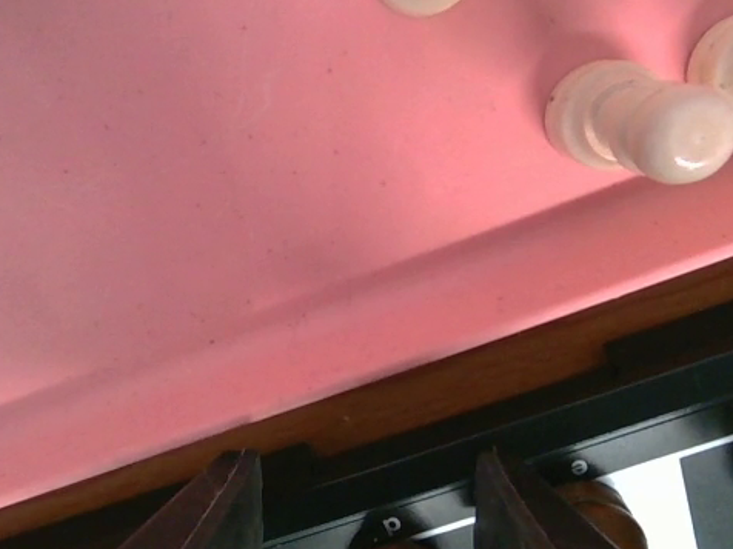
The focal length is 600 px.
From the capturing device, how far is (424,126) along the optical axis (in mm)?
89

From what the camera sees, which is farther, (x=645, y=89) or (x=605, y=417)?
(x=605, y=417)

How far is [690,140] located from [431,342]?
1.69 inches

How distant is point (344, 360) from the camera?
9.1cm

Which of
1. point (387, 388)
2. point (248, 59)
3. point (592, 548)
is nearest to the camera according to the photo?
point (592, 548)

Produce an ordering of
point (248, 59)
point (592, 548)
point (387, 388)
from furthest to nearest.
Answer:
point (387, 388), point (248, 59), point (592, 548)

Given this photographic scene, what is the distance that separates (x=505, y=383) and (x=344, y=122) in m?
0.055

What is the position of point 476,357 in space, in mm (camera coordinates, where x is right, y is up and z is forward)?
(20, -15, 108)

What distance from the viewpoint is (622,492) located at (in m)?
0.099

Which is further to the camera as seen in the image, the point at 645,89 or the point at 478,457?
the point at 478,457

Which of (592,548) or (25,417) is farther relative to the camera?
(25,417)

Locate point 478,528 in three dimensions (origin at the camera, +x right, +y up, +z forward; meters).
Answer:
(0.018, -0.042, 0.099)

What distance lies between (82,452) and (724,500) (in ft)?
0.348

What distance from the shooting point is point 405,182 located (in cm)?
9.2

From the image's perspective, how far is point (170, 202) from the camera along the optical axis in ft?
0.302

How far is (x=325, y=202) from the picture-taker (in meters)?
0.093

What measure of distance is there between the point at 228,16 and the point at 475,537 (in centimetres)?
9.0

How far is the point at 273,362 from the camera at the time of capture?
0.095 meters

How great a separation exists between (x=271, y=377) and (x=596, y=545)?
5.1 centimetres

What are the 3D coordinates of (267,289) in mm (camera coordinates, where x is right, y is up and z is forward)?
(-16, -2, 98)

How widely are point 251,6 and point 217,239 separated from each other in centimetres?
3.4

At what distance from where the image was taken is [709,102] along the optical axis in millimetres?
64

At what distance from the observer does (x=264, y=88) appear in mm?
87
